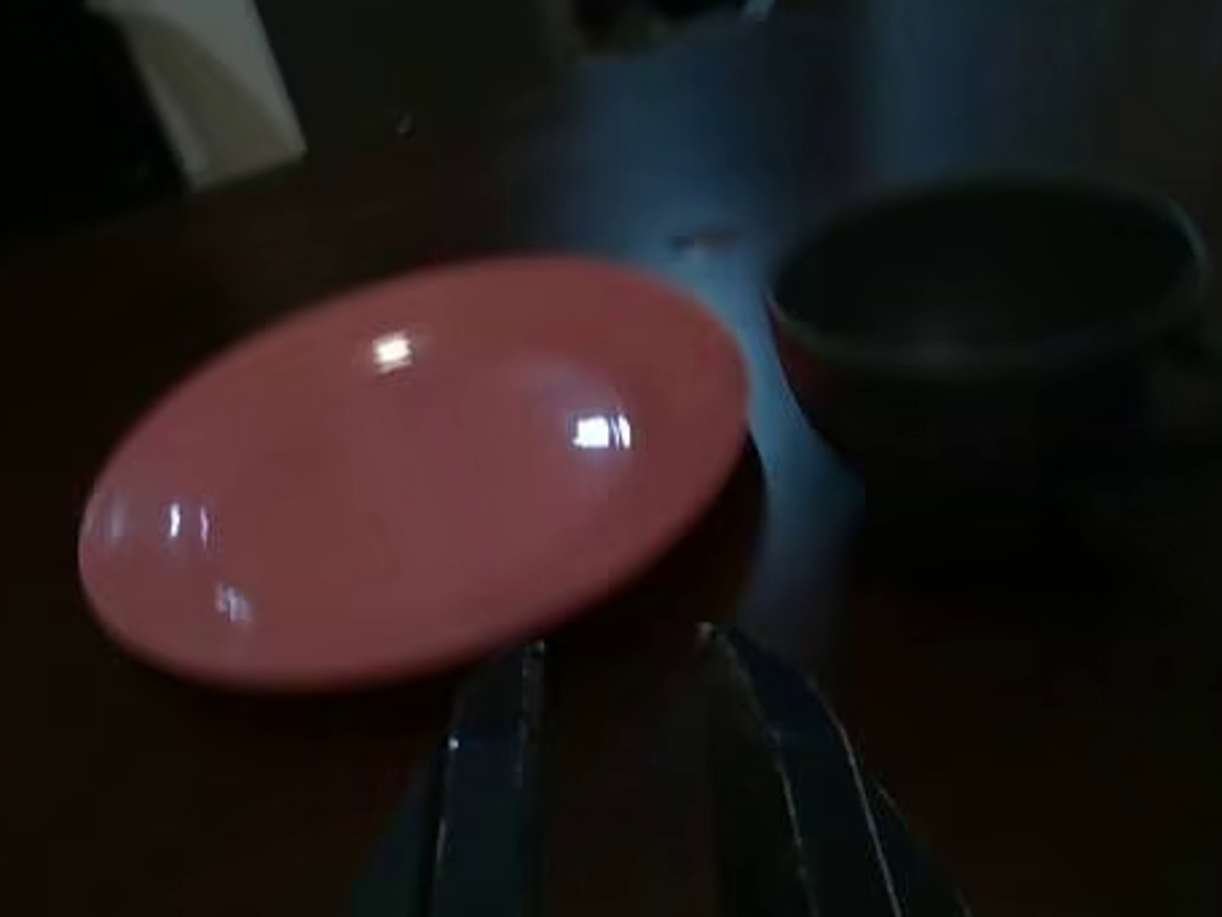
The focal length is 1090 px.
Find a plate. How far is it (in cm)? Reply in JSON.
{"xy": [590, 395], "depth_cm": 35.2}
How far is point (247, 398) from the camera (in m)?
0.392
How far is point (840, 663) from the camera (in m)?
0.253
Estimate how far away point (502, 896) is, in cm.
7.0
